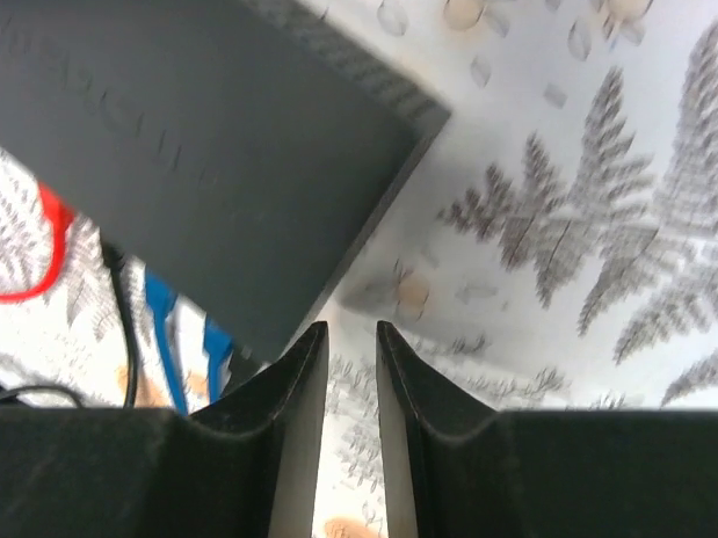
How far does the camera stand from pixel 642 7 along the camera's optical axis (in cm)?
9.2

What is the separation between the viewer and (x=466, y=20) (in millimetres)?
106

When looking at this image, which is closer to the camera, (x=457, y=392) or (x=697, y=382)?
(x=457, y=392)

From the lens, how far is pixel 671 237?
0.355 feet

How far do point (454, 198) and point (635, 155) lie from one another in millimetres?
44

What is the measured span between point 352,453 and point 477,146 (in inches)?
5.69

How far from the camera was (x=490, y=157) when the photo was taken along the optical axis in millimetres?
118

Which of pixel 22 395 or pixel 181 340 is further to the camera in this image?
pixel 22 395

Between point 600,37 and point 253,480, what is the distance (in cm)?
10.7

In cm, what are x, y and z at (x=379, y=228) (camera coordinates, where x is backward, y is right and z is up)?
(-14.1, 0.6, 1.2)

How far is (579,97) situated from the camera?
0.339ft

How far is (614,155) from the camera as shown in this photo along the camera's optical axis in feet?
0.35

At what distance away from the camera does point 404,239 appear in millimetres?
139

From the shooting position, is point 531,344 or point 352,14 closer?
point 352,14

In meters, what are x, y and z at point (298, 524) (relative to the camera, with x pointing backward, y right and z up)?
(-0.089, -0.012, -0.050)

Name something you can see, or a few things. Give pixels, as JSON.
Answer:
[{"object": "switch", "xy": [193, 140]}]

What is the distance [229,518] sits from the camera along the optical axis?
0.05 m

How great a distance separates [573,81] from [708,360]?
80 millimetres
